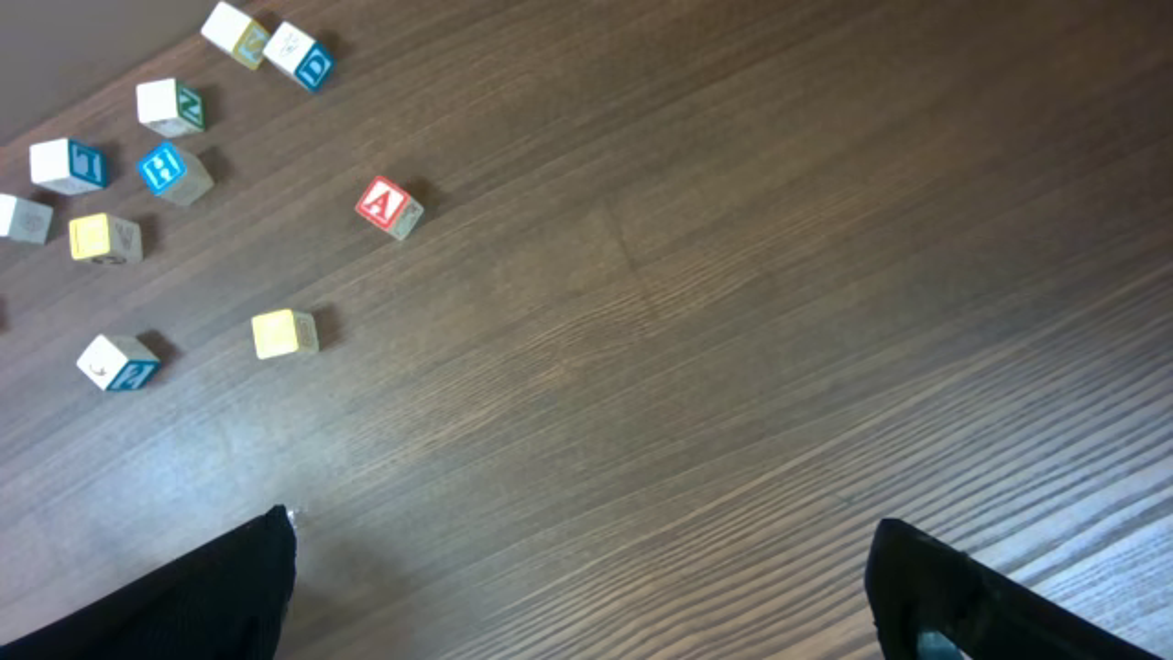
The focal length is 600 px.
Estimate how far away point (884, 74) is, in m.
0.427
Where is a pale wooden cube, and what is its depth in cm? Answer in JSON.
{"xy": [103, 235], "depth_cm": 43.0}
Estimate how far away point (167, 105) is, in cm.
43.9
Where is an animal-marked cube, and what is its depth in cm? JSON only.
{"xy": [389, 208], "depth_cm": 41.4}
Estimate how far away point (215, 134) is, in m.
0.464
